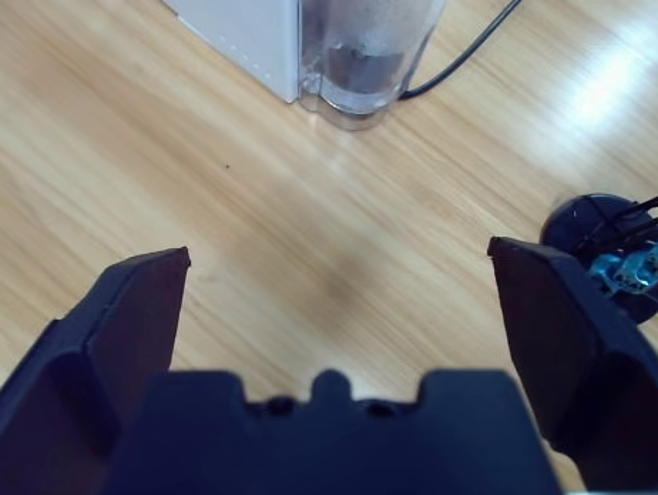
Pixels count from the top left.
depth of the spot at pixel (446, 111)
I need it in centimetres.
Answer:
37.0 centimetres
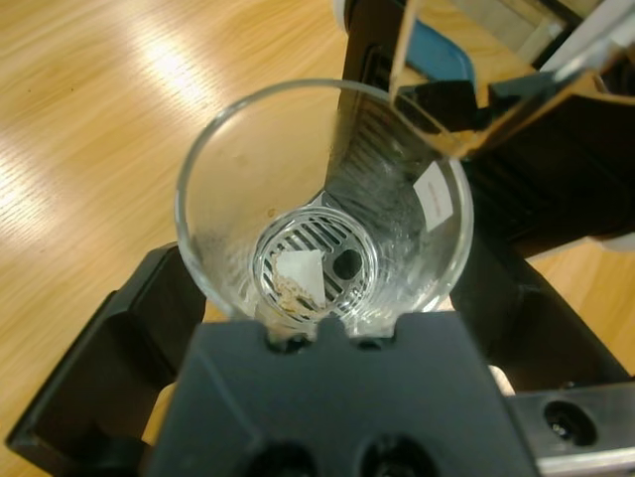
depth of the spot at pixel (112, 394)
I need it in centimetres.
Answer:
6.6 centimetres
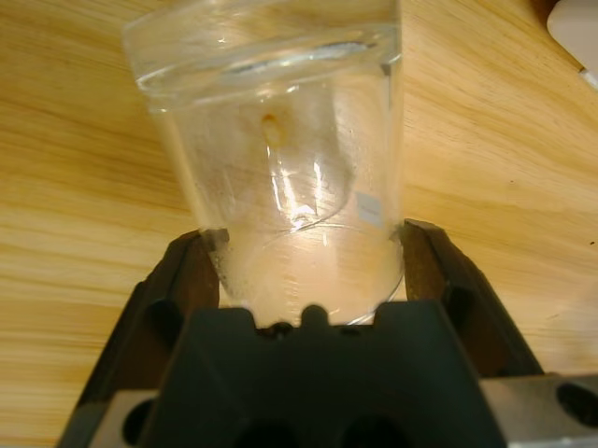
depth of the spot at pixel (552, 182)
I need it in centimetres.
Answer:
15.8 centimetres
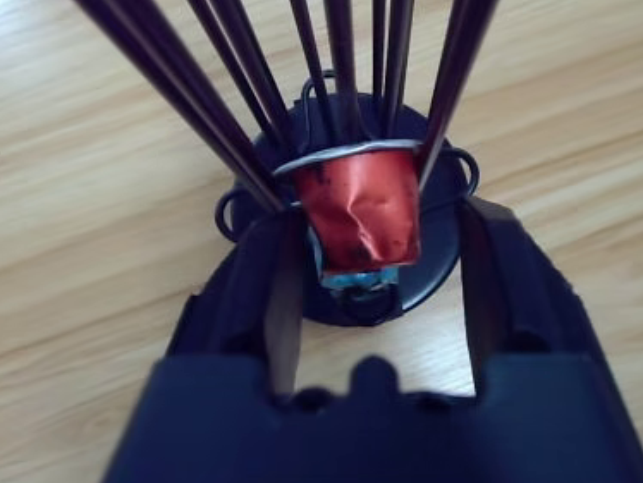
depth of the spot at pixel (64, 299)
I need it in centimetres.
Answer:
24.7 centimetres
